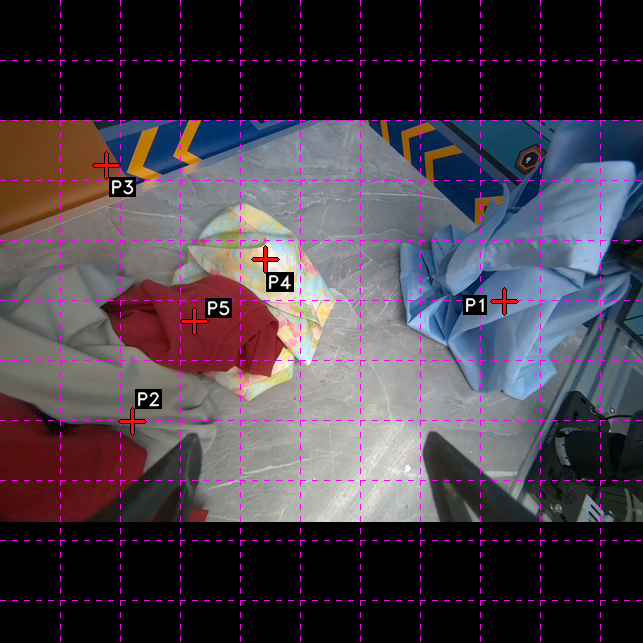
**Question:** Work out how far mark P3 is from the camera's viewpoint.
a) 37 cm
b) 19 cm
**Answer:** a

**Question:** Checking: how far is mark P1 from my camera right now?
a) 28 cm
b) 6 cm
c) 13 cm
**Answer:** a

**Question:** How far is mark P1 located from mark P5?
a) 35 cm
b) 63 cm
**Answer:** a

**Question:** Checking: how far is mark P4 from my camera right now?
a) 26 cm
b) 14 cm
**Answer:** a

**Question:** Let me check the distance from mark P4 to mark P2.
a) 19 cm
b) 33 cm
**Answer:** a

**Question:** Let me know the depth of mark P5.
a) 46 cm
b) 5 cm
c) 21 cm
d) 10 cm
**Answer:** c

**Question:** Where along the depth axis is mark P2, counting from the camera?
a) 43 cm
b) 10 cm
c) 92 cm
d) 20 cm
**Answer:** d

